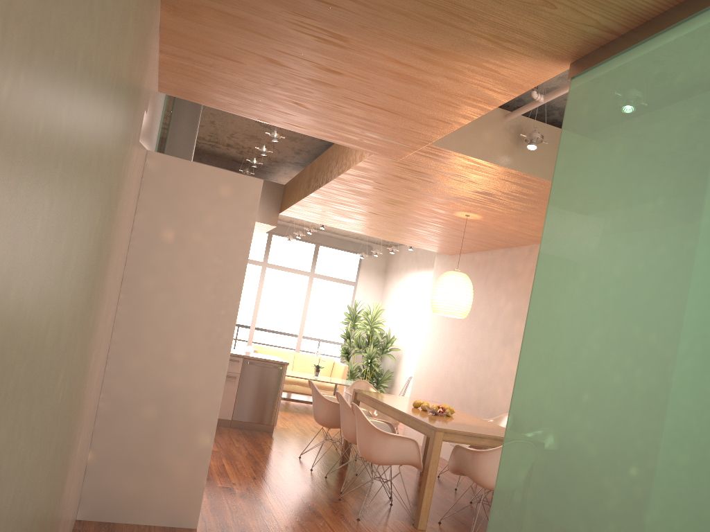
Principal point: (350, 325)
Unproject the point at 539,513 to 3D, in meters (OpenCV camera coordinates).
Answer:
(0.65, 0.65, 2.10)

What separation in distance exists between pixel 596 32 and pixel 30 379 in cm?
211

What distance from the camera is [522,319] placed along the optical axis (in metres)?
6.96

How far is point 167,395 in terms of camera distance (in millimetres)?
3809

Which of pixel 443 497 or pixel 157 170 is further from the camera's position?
pixel 443 497

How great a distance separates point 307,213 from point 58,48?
694 centimetres

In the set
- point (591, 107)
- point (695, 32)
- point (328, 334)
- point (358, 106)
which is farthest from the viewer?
point (328, 334)

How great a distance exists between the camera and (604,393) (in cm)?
191

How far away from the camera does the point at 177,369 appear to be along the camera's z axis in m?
3.82

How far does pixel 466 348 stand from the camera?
316 inches

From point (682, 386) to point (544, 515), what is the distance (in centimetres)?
69

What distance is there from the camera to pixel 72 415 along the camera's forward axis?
85.0 inches

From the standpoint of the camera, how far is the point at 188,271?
381 cm

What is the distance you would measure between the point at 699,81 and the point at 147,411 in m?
3.27

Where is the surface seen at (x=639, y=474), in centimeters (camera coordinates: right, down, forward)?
(82, 42, 173)

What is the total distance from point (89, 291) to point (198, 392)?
203cm

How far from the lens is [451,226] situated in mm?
6885

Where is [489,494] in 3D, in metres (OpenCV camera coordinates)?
(1.47, 1.79, 6.49)

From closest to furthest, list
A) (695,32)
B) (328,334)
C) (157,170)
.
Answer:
(695,32), (157,170), (328,334)

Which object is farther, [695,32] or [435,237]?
[435,237]

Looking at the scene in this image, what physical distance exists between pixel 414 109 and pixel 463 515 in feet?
12.1

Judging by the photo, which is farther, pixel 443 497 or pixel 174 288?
pixel 443 497

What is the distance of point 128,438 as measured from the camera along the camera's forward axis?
12.3 feet
